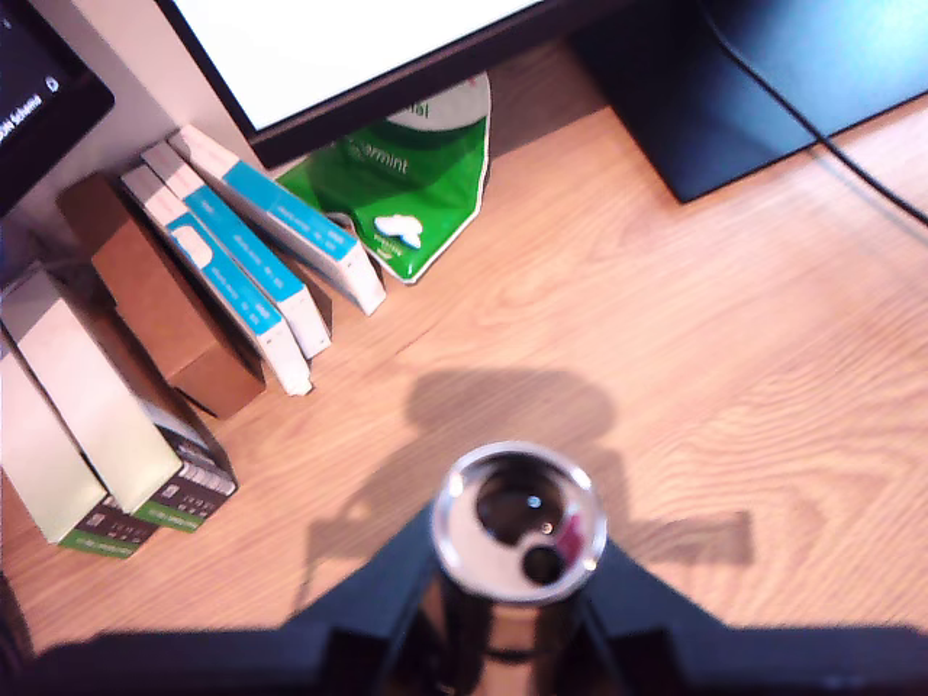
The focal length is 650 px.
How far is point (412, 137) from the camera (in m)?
0.376
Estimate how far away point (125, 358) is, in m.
0.337
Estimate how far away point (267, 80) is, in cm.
24.6
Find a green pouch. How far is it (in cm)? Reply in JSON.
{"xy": [412, 180], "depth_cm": 37.6}
